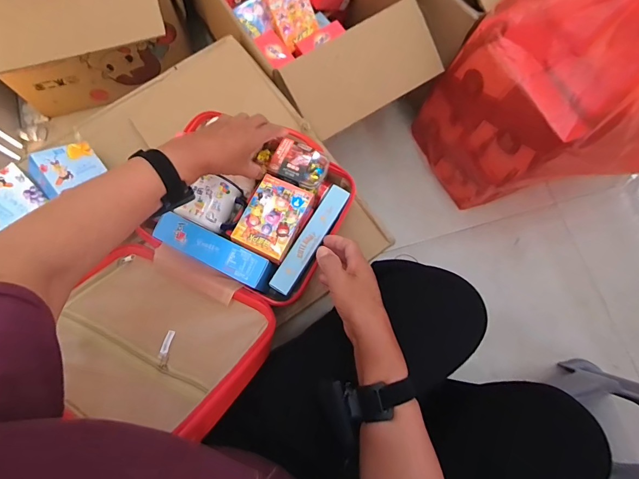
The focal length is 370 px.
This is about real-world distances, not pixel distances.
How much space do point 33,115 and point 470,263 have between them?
4.174 ft

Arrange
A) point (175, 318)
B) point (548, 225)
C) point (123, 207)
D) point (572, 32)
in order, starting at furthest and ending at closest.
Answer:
point (548, 225) → point (572, 32) → point (175, 318) → point (123, 207)

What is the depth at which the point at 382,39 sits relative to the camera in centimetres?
71.4

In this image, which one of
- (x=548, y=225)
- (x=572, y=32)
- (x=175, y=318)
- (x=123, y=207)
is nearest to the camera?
(x=123, y=207)

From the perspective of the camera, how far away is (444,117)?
0.879 meters

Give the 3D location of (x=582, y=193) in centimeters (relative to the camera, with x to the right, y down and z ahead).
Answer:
(69.1, -12.3, 104.8)

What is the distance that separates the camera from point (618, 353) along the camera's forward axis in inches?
35.02

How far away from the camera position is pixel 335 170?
1.888ft

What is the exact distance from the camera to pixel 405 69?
2.413 ft

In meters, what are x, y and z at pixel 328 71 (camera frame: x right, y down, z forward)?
(0.013, -0.320, 0.699)

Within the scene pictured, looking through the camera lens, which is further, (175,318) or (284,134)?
(284,134)

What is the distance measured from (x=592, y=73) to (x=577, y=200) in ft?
1.668

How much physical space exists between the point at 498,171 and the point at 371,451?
24.31 inches

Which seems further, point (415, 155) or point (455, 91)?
point (415, 155)

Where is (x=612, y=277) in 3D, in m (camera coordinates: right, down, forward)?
(0.671, 0.088, 0.921)

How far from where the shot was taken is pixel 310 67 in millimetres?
695

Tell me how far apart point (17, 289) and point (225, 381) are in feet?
0.741

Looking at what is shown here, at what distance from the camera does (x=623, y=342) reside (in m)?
0.885

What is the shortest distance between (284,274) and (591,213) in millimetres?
895

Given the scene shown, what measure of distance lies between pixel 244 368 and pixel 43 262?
240mm

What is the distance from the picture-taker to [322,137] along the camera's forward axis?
28.27 inches

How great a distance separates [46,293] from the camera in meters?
0.323

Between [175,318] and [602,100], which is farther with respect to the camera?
[602,100]
